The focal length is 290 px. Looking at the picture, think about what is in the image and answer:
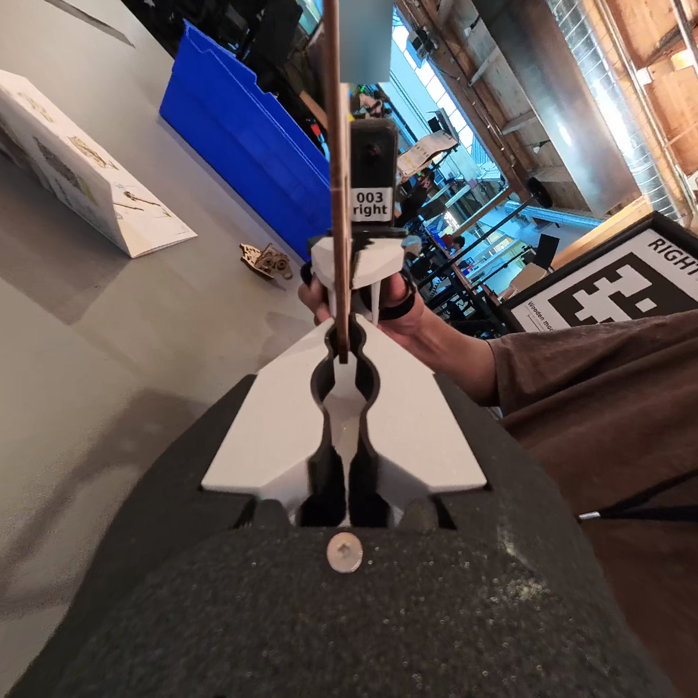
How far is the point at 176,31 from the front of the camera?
8.133 ft

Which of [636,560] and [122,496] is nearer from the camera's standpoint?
[122,496]

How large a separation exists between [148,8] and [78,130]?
11.019ft

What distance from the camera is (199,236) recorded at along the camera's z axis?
11.56 inches

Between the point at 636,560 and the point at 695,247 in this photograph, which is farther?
the point at 695,247

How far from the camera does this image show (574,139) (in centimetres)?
331.4

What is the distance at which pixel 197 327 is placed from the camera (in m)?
0.224

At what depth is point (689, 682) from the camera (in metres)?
0.170

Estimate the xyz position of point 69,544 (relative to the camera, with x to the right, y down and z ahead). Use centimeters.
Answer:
(-10.8, 7.6, 11.4)

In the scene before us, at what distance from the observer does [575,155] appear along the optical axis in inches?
133.76

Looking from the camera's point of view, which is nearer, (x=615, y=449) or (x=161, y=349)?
(x=161, y=349)

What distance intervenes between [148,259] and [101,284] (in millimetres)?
50

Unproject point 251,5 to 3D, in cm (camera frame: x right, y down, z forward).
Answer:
(-87.1, -307.1, 262.2)

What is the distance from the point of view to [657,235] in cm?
52.2

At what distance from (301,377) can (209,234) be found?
0.282 meters

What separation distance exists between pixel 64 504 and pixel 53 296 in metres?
0.111

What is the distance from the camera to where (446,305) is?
12.637ft
